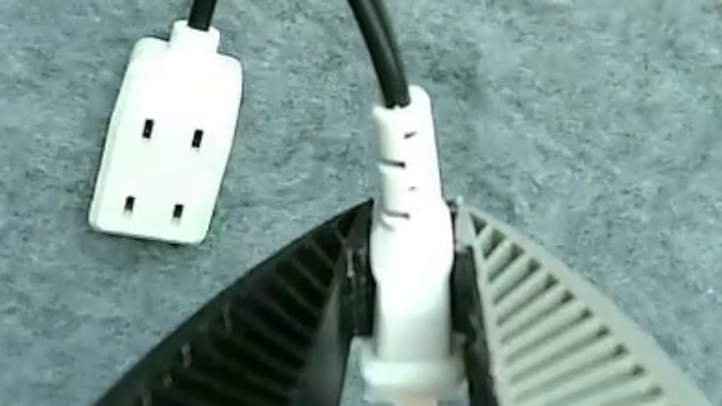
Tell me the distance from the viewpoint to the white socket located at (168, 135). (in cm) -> 20.7 cm
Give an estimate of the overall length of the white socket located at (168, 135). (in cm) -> 5.5 cm
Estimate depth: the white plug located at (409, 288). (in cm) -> 11.7 cm
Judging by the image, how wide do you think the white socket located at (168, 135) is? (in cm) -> 2.9 cm
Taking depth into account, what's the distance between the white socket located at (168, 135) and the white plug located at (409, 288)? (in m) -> 0.110 m
